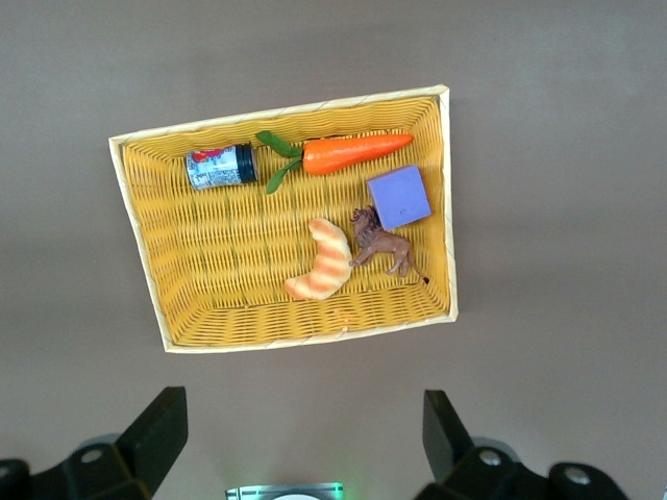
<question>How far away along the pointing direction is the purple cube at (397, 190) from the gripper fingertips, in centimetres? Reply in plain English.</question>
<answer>In the pointing direction, the distance still to close between the jaws and the purple cube at (397, 190) is 32.8 cm.</answer>
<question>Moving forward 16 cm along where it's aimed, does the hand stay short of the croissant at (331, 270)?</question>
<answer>yes</answer>
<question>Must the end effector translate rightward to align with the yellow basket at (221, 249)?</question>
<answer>no</answer>
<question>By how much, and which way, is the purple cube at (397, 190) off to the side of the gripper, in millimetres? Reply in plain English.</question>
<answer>Relative to the jaws, the side-to-side position of the purple cube at (397, 190) is 87 mm right.</answer>
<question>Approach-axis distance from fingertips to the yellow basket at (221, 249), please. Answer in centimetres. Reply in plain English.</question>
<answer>Projected onto the approach axis, the distance from the fingertips to the yellow basket at (221, 249) comes to 39.4 cm.</answer>
